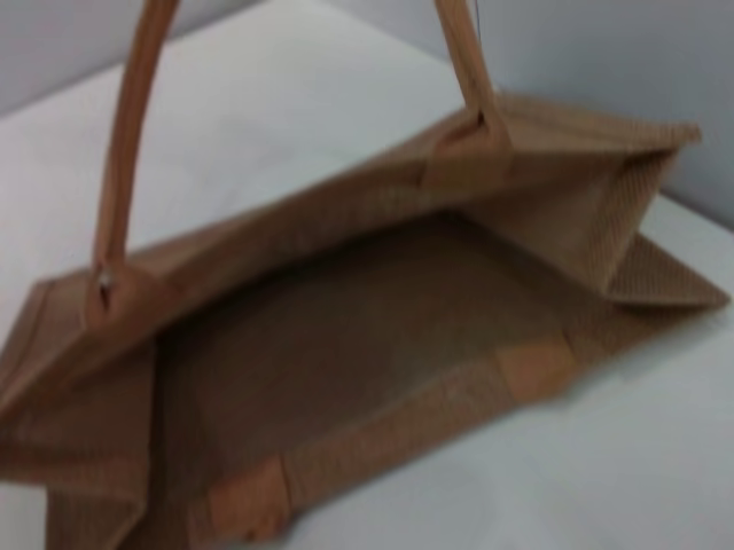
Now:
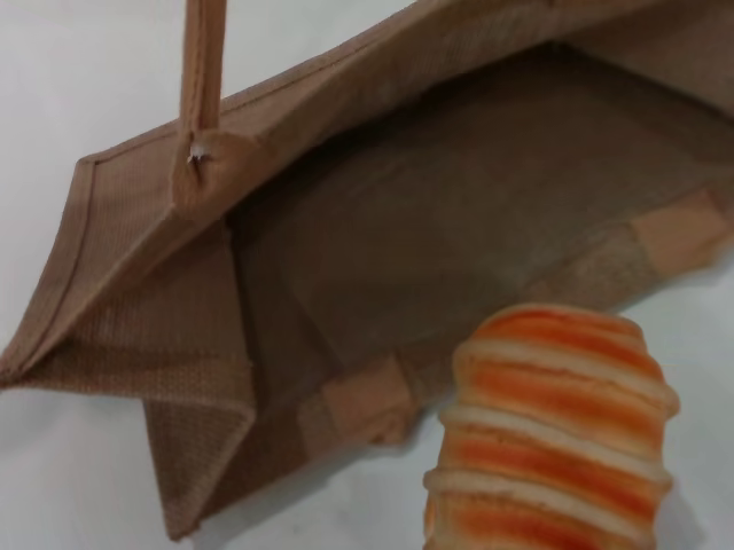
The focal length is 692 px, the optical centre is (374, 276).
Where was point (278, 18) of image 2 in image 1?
[231, 173]
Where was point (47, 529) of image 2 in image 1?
out of view
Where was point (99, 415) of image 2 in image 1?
[27, 508]
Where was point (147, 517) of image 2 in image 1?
out of view
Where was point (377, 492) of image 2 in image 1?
out of view
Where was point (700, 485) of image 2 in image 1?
out of view
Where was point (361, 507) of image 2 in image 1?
out of view
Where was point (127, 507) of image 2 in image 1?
out of view
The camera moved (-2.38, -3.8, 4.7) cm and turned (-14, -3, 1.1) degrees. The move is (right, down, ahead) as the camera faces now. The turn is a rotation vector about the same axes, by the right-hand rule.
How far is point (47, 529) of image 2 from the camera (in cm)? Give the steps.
Match in image 1: out of view, so can't triangulate
Estimated depth ≈ 32.3 cm
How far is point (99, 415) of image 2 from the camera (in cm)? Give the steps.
Match in image 1: (27, 508)
Lens distortion: small
With the camera's turn undone = (27, 508) rotated by (14, 3, -1.1) degrees = (90, 333)
Disparity in y = 333 - 415 = -82 px
Pixels from centre = 333 - 276 = 57 px
Depth = (focal length * move down - pixels from centre * move ahead) / disparity = (692 * (-3.8) - 57 * 4.7) / (-82) = (-2629.6 - 267.9) / (-82) = -2897.5 / (-82) = 35.3 cm
